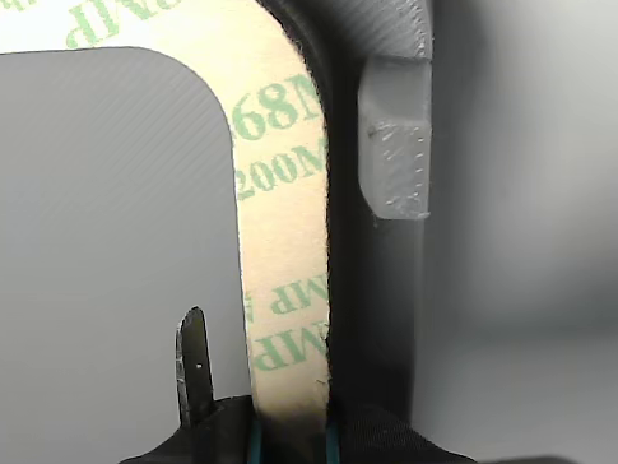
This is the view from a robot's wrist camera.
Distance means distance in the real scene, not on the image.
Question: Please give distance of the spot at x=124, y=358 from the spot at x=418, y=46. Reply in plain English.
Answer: 3 inches or so.

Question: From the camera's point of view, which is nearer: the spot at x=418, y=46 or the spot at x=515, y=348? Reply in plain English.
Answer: the spot at x=418, y=46

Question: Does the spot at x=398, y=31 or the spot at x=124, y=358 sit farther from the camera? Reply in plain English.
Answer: The spot at x=124, y=358 sits farther back.

